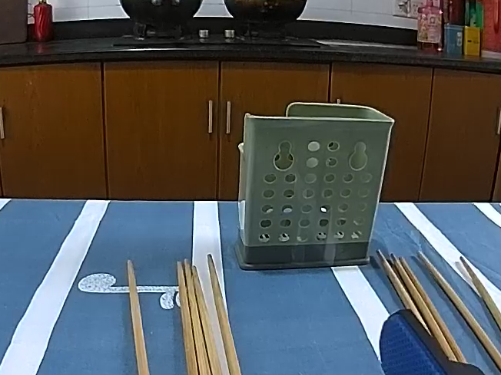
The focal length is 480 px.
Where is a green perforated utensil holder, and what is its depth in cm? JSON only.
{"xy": [310, 163], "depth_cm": 39.6}
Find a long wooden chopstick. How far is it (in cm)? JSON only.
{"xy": [187, 319], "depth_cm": 34.6}
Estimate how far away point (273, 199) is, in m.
0.408
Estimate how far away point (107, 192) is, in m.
1.617
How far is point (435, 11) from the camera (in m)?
1.901
